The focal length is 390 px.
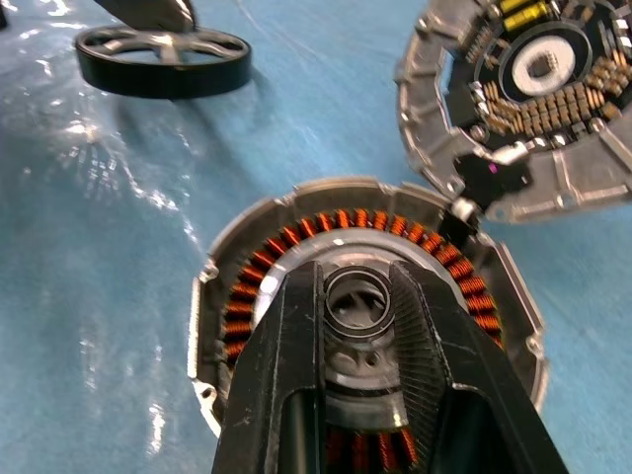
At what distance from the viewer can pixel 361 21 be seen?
0.25 m

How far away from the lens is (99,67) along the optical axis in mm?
167

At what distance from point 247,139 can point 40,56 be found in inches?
5.85

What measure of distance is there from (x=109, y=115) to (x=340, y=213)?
0.476ft

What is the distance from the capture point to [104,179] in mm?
170

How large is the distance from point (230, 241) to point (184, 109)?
0.12 meters

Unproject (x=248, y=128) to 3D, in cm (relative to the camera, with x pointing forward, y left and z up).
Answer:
(19.0, 3.1, 5.3)

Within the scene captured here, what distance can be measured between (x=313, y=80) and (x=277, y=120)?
0.04 m

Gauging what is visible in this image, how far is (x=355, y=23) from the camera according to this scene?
0.25 metres

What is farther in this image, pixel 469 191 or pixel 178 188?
pixel 178 188

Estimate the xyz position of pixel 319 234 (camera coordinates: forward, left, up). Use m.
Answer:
(0.115, -0.002, 0.001)

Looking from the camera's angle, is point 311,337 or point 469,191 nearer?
point 311,337

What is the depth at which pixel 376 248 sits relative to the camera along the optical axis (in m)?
0.11

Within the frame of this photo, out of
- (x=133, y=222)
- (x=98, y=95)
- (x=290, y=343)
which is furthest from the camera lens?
(x=98, y=95)

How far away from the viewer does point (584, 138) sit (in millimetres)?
106

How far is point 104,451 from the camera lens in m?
0.11

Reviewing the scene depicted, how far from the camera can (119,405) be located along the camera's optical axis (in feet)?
0.38

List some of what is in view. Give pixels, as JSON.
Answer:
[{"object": "spoked rotor", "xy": [162, 61]}]
